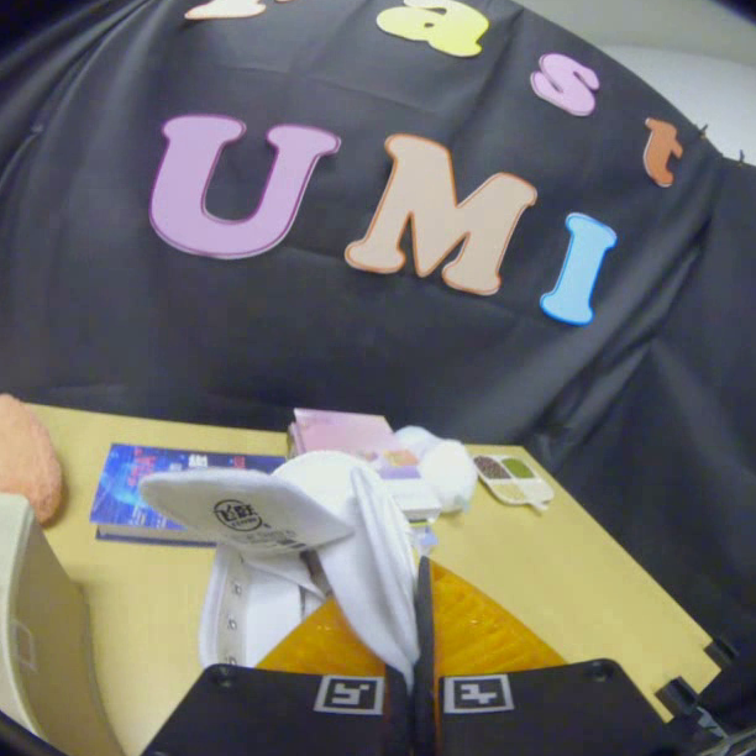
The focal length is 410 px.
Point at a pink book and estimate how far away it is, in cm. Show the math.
Position in the image: (342, 431)
Endpoints: (295, 420), (415, 457)
Size in the image = √((415 − 295)² + (457 − 420)²) = 126 px
Physical size ≈ 19.4 cm
Distance from the camera = focal length × physical size ÷ size in the image = 410 × 19.4 ÷ 126 = 63.1 cm
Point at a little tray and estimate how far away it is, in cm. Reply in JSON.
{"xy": [516, 479], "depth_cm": 78.6}
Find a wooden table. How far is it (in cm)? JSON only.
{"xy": [591, 594], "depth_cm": 52.6}
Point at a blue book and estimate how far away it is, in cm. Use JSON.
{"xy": [122, 491], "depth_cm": 39.7}
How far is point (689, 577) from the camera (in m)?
0.897
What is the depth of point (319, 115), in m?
0.515
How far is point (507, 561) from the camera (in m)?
0.569
